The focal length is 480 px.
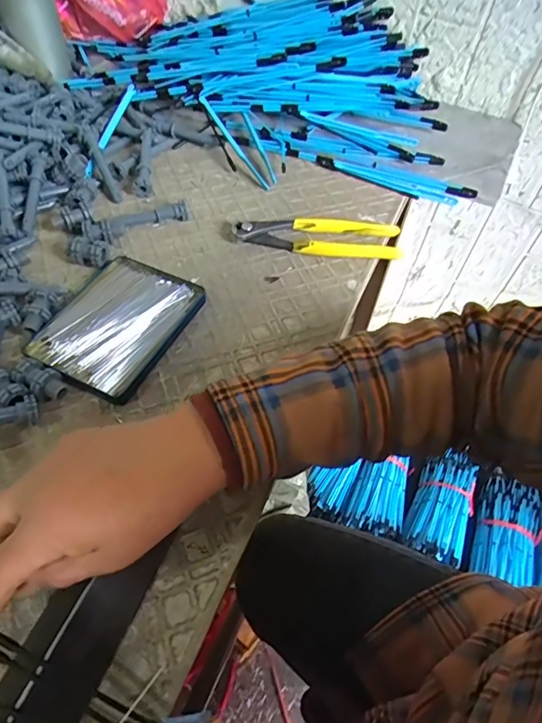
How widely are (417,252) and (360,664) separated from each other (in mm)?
644

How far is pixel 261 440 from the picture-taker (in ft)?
0.815

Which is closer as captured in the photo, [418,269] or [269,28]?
[269,28]

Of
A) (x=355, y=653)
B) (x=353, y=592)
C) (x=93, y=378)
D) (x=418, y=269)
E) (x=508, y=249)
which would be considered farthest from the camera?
(x=418, y=269)

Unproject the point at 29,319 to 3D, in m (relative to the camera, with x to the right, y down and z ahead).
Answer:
(-0.193, -0.034, 0.381)

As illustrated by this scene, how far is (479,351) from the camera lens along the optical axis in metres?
0.272

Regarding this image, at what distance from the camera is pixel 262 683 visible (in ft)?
2.959

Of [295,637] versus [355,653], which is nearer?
[355,653]

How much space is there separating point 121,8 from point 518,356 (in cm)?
69.0

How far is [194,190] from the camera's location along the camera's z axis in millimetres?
516

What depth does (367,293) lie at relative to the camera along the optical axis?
33.43 inches

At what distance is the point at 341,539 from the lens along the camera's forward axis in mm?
533

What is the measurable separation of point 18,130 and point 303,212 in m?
0.300

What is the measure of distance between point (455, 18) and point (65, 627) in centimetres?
71.5

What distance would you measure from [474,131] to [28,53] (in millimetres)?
546

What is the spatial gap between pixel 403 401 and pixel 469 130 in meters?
0.492

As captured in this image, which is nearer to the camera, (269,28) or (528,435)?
(528,435)

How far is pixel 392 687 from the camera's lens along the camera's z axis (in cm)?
41.9

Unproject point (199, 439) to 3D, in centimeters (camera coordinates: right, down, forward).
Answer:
(-3.7, 4.1, 24.7)

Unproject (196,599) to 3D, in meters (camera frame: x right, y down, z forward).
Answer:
(-0.045, 0.143, 0.287)

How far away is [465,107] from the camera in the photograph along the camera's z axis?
63.5 cm

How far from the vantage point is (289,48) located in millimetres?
528

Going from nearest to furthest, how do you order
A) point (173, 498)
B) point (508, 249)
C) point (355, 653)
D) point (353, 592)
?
point (173, 498), point (355, 653), point (353, 592), point (508, 249)
